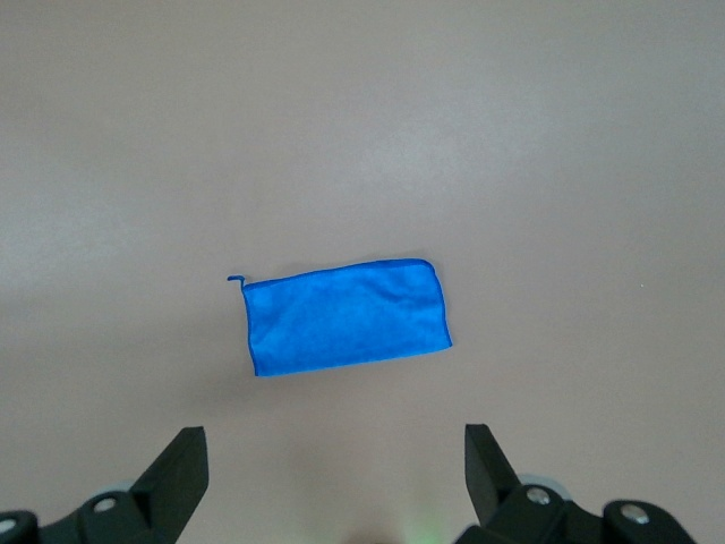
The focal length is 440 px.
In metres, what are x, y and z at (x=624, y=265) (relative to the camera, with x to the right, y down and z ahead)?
(0.379, -0.012, 0.637)

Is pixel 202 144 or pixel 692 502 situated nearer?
pixel 202 144

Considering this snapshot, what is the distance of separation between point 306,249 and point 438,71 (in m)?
0.315

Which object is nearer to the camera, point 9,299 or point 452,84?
point 452,84

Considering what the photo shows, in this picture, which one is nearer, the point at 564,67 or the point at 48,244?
the point at 564,67

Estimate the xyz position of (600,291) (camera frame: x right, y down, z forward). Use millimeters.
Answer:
(347, 27, 642)

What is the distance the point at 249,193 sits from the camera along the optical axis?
2.100ft

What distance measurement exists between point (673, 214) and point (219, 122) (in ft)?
2.191

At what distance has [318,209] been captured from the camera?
641 mm

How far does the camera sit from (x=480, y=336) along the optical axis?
0.655m

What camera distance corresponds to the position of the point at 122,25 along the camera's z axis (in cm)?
61.6

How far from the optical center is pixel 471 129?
0.620 metres

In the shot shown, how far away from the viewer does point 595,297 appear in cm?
64.3

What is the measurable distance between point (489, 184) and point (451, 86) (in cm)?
14.7

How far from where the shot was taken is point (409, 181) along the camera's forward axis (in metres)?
0.632

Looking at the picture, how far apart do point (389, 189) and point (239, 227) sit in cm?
22.6

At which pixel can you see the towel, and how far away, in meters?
[346, 316], 0.654 meters

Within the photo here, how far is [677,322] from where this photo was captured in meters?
0.645
